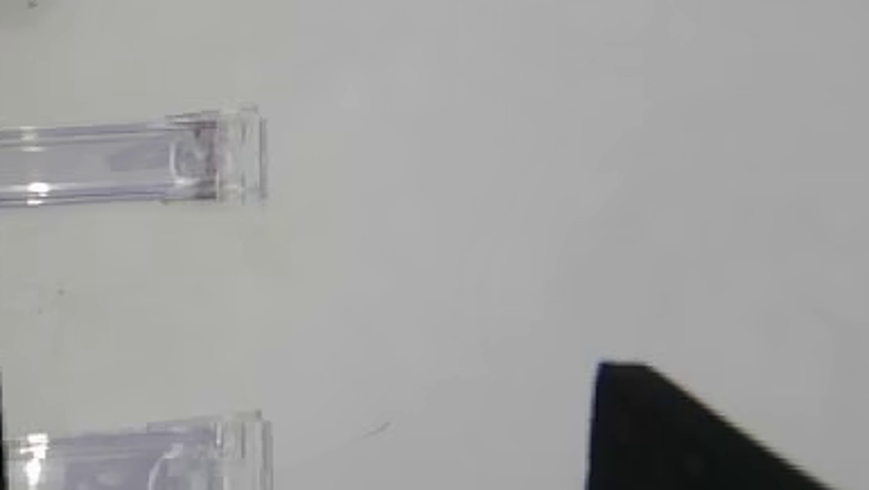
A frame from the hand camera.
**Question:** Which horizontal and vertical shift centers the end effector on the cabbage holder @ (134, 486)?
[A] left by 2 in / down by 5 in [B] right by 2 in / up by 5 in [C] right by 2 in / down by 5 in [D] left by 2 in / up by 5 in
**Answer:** A

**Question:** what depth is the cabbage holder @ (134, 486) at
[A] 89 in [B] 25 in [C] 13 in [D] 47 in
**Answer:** C

